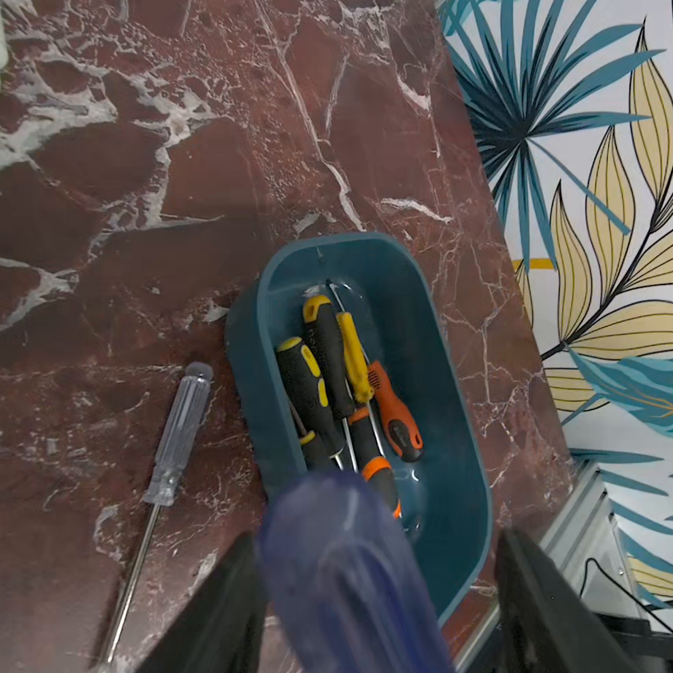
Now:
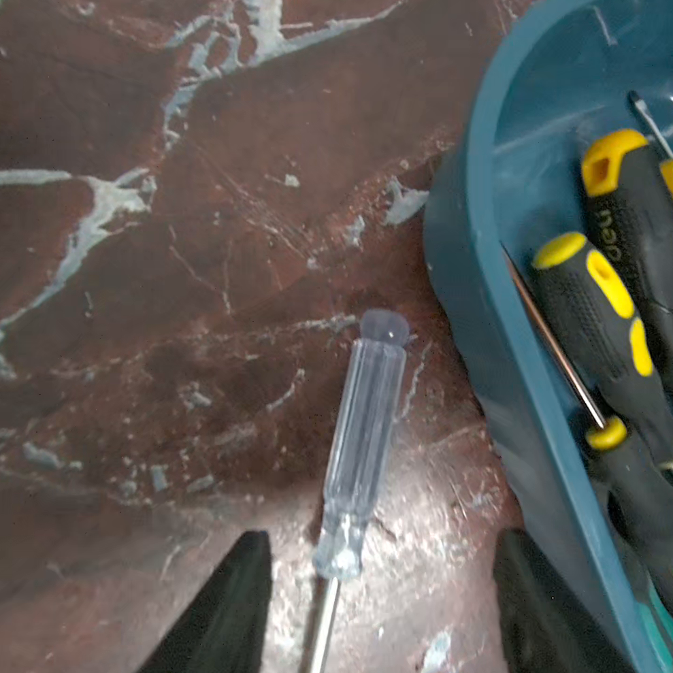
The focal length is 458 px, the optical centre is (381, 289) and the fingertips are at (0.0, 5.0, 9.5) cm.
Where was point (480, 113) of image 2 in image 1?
[264, 276]
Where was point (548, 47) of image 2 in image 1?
[295, 255]
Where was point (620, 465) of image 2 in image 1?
[311, 453]
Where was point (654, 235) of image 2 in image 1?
[331, 343]
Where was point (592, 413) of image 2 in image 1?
[300, 426]
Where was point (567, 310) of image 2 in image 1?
[291, 372]
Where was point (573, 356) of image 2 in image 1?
[292, 396]
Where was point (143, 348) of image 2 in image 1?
[55, 368]
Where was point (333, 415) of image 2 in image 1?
[164, 419]
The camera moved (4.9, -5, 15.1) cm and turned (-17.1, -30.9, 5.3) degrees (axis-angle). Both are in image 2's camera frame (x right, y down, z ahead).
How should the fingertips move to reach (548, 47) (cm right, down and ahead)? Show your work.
In image 1: (295, 255)
Lens distortion: small, but non-square pixels can throw off triangulation
Estimated depth ≈ 11.1 cm
Right of the camera ≈ 4.1 cm
Down from the camera ≈ -5.5 cm
From the fingertips = (right, down, depth) − fingertips = (4.1, -5.5, 11.1) − (0.0, 5.0, 9.5) = (4.1, -10.5, 1.6) cm
Between the fingers? no
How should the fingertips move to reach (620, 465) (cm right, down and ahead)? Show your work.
In image 1: (311, 453)
Lens distortion: small
With the camera's turn undone = (311, 453) rotated by (17.1, 30.9, -5.3) degrees = (576, 307)
Disparity in y = 307 − 465 = -158 px
Pixels from centre = 307 − 289 = 18 px
Depth = (focal length × move down − pixels from centre × move ahead) ÷ disparity = (458 × (-5) − 18 × 15.1) ÷ (-158) = (-2290 − 271.8) ÷ (-158) = -2561.8 ÷ (-158) = 16.2 cm
Right of the camera ≈ 8.5 cm
Down from the camera ≈ 5.8 cm
From the fingertips = (right, down, depth) − fingertips = (8.5, 5.8, 16.2) − (0.0, 5.0, 9.5) = (8.5, 0.8, 6.7) cm
Between the fingers? no
